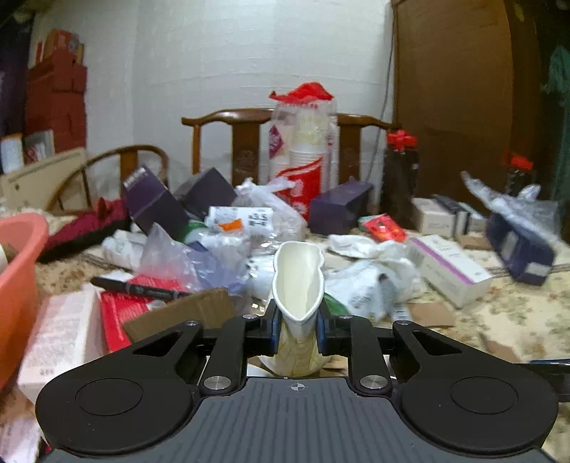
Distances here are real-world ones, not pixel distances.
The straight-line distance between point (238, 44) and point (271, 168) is 99.8 cm.
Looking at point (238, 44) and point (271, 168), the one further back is point (238, 44).
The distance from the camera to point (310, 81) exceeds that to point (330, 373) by 97.6 cm.
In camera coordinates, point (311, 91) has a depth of 37.6 cm.
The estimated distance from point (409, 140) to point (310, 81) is 97.6 cm.
